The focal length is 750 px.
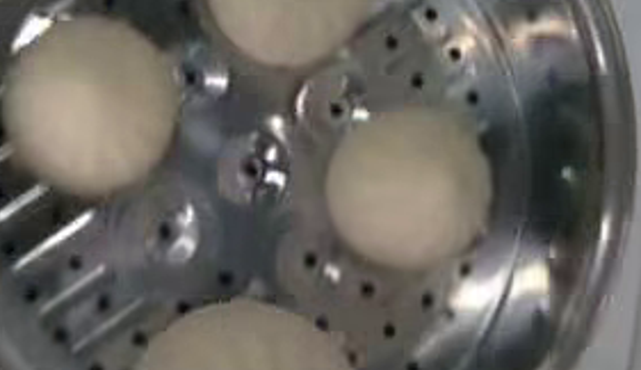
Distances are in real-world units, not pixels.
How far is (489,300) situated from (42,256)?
0.21 meters

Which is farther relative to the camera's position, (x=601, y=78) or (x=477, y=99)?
(x=477, y=99)

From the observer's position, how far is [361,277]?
373 mm

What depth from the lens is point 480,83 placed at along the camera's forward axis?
387 millimetres

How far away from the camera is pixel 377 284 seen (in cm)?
37.5

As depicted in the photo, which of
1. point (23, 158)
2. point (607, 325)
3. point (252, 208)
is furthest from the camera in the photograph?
point (607, 325)

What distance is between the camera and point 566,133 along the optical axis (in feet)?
1.17

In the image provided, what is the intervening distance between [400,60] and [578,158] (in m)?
0.10

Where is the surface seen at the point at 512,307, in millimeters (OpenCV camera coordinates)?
(89, 58, 363)

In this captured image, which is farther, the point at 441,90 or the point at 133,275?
the point at 441,90

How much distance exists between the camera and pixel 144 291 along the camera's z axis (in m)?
0.34

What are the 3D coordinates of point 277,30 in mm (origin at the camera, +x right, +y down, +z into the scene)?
(-19, -63, 325)

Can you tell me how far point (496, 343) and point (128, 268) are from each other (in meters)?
0.17

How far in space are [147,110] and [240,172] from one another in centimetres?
6.0

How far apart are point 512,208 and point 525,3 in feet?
0.30

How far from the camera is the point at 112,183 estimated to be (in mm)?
326

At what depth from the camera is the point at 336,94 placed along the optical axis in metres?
0.38

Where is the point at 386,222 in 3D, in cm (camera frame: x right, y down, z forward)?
(2.9, 1.8, 34.6)

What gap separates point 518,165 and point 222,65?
149 millimetres

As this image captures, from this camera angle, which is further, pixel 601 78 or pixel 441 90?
pixel 441 90

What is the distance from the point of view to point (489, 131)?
15.20 inches

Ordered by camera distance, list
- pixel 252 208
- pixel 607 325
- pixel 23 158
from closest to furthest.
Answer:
pixel 23 158
pixel 252 208
pixel 607 325

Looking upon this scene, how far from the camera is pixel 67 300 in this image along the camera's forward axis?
0.33 m
